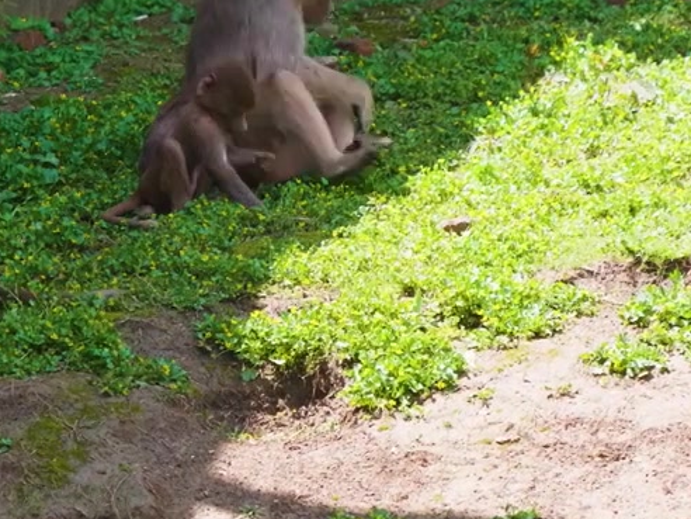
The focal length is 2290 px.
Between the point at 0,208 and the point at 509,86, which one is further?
the point at 509,86

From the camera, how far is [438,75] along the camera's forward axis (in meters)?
11.9

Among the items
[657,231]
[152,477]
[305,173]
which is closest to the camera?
[152,477]

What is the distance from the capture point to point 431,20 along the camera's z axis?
45.1 ft

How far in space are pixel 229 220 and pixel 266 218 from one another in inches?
5.9

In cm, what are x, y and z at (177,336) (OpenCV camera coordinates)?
(-57, 26, 779)

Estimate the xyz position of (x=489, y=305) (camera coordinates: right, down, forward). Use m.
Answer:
(0.48, 0.16, 7.81)

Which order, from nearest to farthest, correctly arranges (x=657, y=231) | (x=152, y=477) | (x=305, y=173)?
1. (x=152, y=477)
2. (x=657, y=231)
3. (x=305, y=173)

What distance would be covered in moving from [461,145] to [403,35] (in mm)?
3194

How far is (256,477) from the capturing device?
7.01 m

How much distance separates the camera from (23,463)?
6.70 m

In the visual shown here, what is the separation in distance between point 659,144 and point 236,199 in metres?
1.83

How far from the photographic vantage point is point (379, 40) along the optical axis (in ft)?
44.0

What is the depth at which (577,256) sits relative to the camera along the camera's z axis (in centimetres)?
829

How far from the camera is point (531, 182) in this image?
9.53 meters

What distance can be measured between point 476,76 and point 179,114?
2.36 meters

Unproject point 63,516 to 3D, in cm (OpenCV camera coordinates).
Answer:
(-80, 73, 653)

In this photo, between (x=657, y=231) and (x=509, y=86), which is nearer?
(x=657, y=231)

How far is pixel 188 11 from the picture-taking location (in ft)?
47.7

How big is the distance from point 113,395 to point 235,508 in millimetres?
665

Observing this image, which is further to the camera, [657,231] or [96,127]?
[96,127]

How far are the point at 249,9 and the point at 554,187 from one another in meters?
1.83

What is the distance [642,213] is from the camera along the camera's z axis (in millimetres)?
8828
